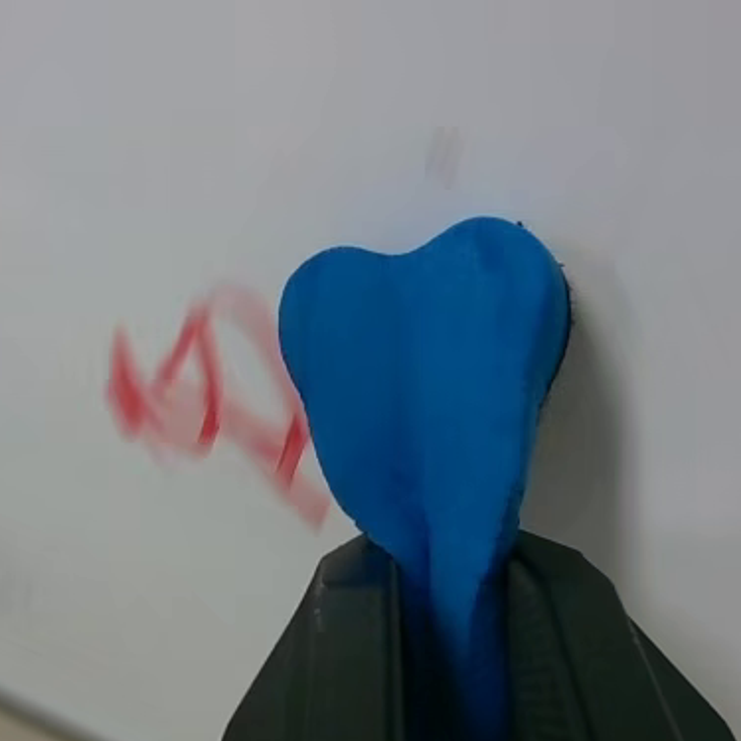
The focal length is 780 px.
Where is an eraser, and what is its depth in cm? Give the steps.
Pixel: (425, 394)
Endpoints: (411, 252), (509, 718)
Span in the image = sqrt((509 - 411)^2 + (718 - 252)^2) = 476 px
Real span ≈ 5.5 cm
Depth = focal length * real span / span in the image = 780 * 5.5 / 476 = 9.0 cm
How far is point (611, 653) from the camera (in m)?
0.071
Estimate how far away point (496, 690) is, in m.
0.084
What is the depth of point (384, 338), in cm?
9.4
